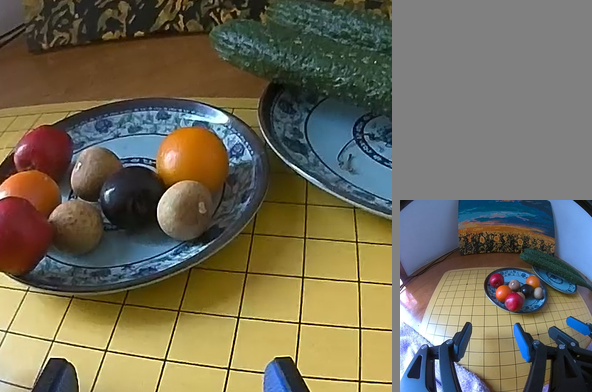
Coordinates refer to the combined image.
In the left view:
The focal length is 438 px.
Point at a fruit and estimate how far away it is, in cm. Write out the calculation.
Pixel: (109, 199)
Opposite edges: (119, 229), (141, 165)
Apparent size = sqrt((141 - 119)**2 + (229 - 165)**2) = 68 px
Real size ~ 3.0 cm
Distance from the camera = focal length * real size / apparent size = 438 * 3.0 / 68 = 19.3 cm
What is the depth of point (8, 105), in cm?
34.1
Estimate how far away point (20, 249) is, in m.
0.163
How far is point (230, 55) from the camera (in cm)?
24.1
